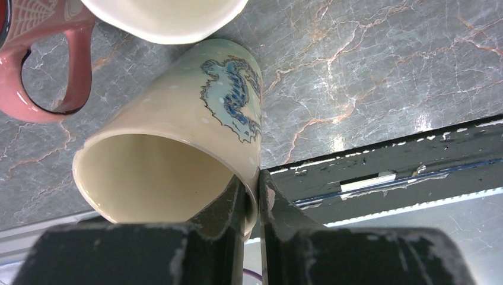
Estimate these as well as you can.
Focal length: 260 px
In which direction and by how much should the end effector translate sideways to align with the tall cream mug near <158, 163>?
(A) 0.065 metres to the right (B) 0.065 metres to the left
B

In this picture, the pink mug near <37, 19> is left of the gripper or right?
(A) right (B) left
B

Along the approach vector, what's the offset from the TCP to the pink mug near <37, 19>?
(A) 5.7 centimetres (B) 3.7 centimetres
B

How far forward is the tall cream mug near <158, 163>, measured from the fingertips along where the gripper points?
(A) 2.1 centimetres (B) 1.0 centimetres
A

